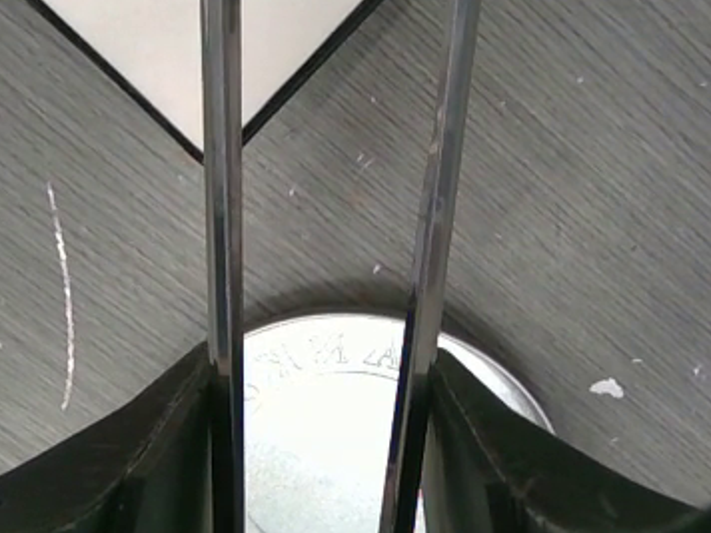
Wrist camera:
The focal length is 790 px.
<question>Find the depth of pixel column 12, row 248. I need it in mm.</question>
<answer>242</answer>
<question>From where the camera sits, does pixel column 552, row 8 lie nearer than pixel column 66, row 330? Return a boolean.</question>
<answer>true</answer>
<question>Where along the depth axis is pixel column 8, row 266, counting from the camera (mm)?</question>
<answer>244</answer>
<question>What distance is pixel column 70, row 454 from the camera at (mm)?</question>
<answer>90</answer>
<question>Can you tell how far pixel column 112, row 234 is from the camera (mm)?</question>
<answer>238</answer>
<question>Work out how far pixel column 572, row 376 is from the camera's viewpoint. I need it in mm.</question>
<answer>248</answer>
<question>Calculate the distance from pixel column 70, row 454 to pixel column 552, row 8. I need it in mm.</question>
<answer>170</answer>
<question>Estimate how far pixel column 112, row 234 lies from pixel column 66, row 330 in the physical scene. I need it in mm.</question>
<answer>39</answer>
